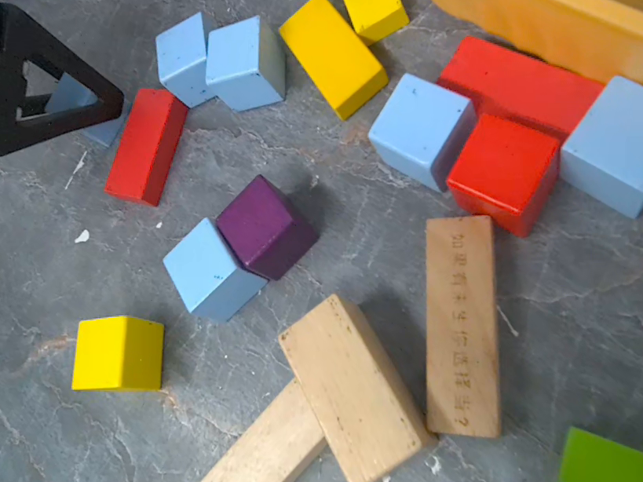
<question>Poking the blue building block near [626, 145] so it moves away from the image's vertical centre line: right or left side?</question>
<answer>Left</answer>
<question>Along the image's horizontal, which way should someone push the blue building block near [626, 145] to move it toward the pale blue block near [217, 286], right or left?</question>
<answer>Left</answer>
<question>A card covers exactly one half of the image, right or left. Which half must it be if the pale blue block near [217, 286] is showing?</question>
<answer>Right</answer>
